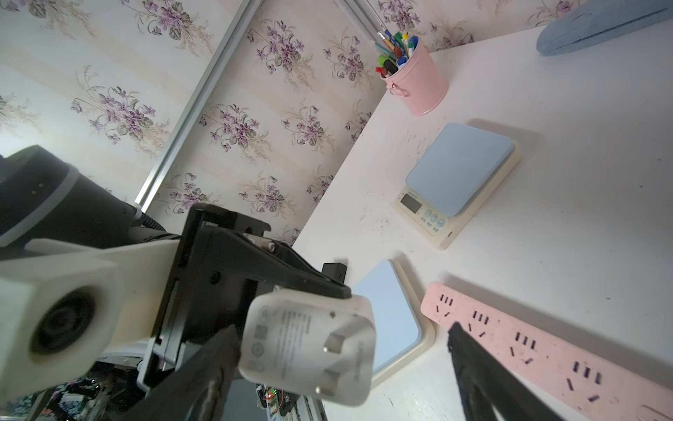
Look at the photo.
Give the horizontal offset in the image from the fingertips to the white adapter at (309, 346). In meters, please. left: 0.013
